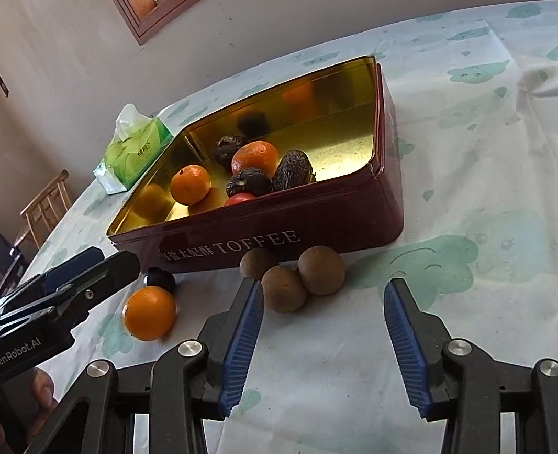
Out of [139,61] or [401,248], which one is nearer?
[401,248]

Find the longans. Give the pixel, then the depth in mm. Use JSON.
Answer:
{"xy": [285, 288], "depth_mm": 164}

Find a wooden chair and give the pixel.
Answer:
(43,207)

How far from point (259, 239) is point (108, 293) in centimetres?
9.6

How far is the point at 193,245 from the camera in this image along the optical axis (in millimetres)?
218

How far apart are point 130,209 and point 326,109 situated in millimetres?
217

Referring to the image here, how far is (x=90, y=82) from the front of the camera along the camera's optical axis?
1138 mm

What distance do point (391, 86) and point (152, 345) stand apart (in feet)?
1.053

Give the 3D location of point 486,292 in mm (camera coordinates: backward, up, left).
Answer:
(-121, -31, -92)

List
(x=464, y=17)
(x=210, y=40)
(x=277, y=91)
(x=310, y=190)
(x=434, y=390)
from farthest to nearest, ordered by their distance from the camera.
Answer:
(x=210, y=40)
(x=464, y=17)
(x=277, y=91)
(x=310, y=190)
(x=434, y=390)

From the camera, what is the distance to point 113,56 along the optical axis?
0.962 m

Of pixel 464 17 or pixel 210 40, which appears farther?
pixel 210 40

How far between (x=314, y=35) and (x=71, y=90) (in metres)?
1.292

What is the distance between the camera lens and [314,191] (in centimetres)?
15.8

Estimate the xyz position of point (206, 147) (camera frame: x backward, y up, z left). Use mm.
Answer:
(-376, 94, 89)

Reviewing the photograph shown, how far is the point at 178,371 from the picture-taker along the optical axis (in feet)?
0.241

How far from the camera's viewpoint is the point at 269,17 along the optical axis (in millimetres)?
648

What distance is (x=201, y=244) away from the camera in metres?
0.214

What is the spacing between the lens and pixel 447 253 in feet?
0.476
